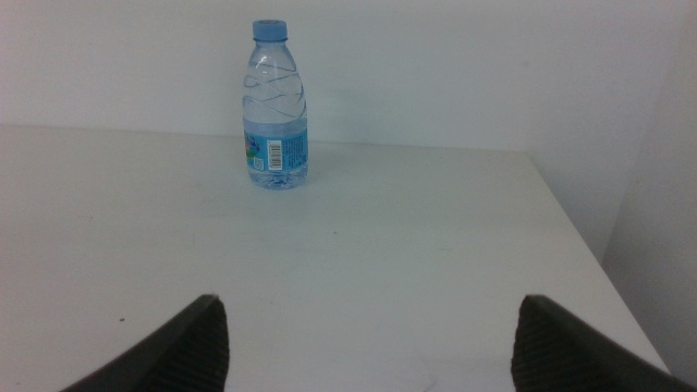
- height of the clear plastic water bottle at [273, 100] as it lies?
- 16.3 cm
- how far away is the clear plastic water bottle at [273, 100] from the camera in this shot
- 48.1 cm
